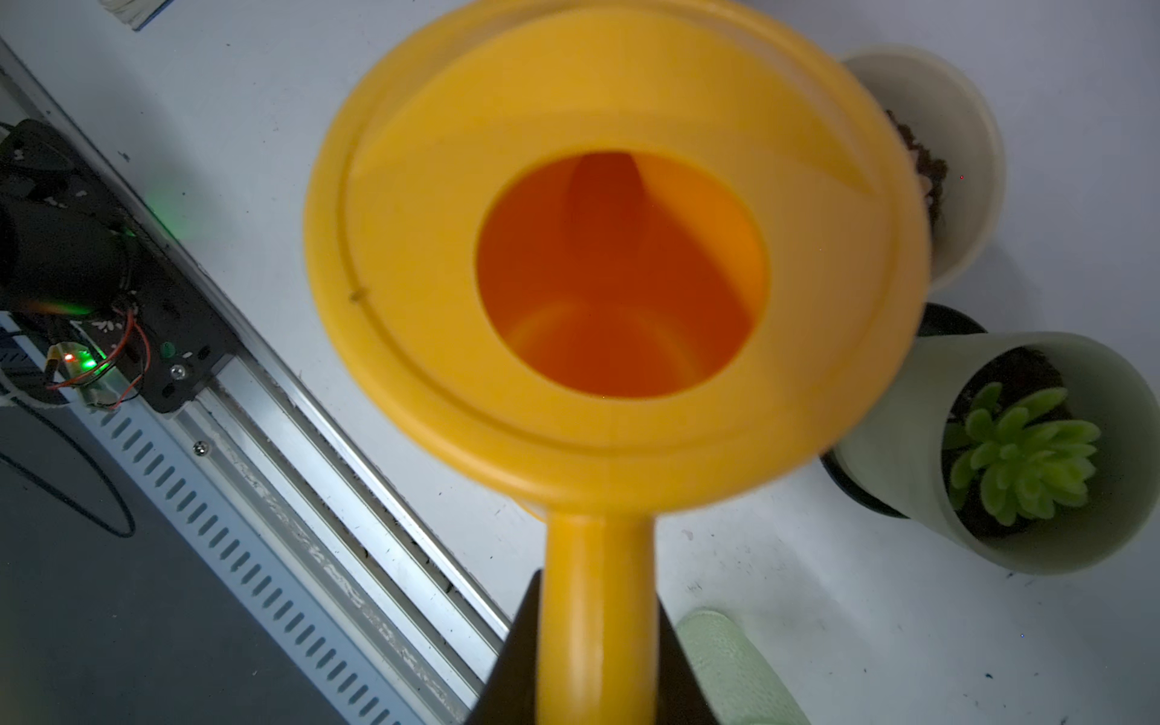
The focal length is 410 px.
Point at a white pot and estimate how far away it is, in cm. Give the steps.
Pixel: (932, 99)
Endpoints: (901, 45), (981, 250)
Apparent size = √((981 − 901)² + (250 − 45)²) = 220 px
Physical size ≈ 8.9 cm
Distance from the camera = focal length × physical size ÷ apparent size = 410 × 8.9 ÷ 220 = 16.6 cm
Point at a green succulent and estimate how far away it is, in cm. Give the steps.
Pixel: (1033, 464)
Endpoints: (1014, 522), (1025, 397)
Apparent size = √((1025 − 1014)² + (522 − 397)²) = 125 px
Physical size ≈ 5.7 cm
Distance from the camera = focal length × physical size ÷ apparent size = 410 × 5.7 ÷ 125 = 18.7 cm
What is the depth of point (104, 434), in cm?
28.7
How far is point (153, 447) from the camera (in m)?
0.287
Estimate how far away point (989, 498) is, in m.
0.187
